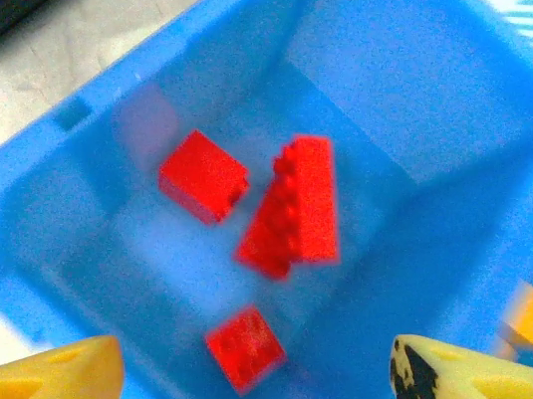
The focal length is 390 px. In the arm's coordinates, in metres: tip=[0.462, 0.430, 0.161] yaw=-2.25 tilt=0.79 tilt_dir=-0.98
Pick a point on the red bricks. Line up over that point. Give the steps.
Red bricks: pixel (295, 208)
Spot straight below the gripper: (186, 340)
Offset right in the picture ≈ 0.044 m
Offset up in the picture ≈ 0.062 m
Picture right, in the arm's axes = (cos(yaw), sin(yaw)) = (cos(-2.25), sin(-2.25)) = (-0.628, -0.778)
Picture up, in the arm's axes = (-sin(yaw), cos(yaw)) = (0.778, -0.628)
Move = offset right × picture right + offset up × picture up = 0.044 × (-0.628, -0.778) + 0.062 × (0.778, -0.628) = (0.021, -0.073) m
Target = tip + move = (0.462, 0.430) + (0.021, -0.073) = (0.483, 0.357) m
Distance to move = √(0.021² + (-0.073)²) = 0.076 m
Lined up already (within 0.02 m)? 0.076 ≥ 0.02, so no
